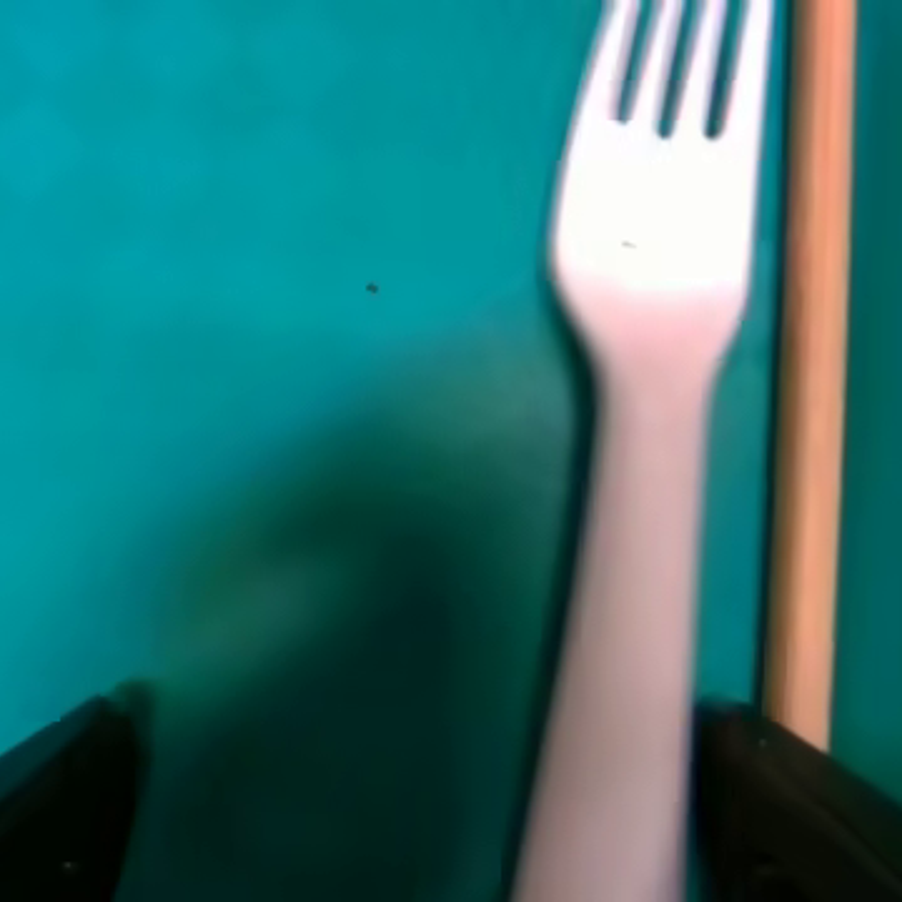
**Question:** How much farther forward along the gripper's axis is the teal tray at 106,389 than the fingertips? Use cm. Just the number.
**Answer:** 3.1

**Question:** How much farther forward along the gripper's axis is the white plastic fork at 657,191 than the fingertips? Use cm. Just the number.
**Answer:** 3.5

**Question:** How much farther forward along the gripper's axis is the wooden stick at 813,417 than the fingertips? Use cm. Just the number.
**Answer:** 2.2

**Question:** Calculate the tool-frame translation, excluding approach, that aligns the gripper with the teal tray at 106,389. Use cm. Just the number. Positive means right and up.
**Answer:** -4.1, +3.3

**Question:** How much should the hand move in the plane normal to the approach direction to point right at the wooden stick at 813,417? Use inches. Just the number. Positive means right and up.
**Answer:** +2.0, +1.3

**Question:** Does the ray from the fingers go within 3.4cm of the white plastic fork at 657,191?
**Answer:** nope

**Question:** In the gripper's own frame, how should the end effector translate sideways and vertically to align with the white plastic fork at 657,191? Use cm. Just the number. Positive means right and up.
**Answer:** +3.1, +5.8

